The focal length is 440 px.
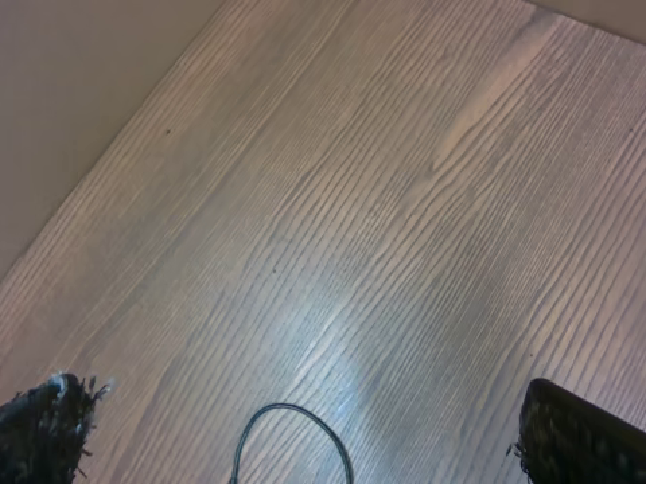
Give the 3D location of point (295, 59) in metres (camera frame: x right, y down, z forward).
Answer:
(-0.036, -0.240, 0.571)

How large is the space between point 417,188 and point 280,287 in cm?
19.2

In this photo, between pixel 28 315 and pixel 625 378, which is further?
pixel 28 315

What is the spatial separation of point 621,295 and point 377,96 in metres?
0.343

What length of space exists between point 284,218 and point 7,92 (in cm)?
31.8

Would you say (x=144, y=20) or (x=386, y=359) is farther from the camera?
(x=144, y=20)

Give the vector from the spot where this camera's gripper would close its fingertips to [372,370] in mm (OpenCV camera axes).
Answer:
(53, 98, 359)

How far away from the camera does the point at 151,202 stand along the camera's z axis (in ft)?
1.778

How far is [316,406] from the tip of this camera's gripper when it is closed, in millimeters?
381

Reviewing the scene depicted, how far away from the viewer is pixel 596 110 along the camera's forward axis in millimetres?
498

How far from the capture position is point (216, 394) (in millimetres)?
467

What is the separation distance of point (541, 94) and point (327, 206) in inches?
11.09

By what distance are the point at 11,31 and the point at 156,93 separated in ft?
0.625

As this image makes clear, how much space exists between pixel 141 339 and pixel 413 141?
0.391 metres

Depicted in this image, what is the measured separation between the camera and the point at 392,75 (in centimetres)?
54.5

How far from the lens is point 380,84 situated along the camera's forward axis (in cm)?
54.5

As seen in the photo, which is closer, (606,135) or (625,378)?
(625,378)

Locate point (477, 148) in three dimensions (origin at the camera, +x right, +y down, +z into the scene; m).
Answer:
(0.177, -0.107, 0.505)

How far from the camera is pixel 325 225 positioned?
50.3 centimetres

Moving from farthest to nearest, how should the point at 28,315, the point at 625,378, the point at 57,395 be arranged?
the point at 28,315, the point at 625,378, the point at 57,395

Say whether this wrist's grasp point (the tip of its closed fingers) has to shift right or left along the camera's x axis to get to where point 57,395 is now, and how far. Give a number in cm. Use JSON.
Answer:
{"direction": "left", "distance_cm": 4.7}

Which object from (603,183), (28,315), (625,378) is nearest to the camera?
(625,378)

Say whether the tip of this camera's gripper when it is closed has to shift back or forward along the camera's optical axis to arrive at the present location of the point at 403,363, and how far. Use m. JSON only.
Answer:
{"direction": "forward", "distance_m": 0.356}

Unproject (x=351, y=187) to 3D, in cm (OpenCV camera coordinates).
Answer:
(3.4, -6.4, 51.1)

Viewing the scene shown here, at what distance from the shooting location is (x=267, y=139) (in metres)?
0.544

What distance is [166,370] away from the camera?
0.481 m

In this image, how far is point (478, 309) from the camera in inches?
17.97
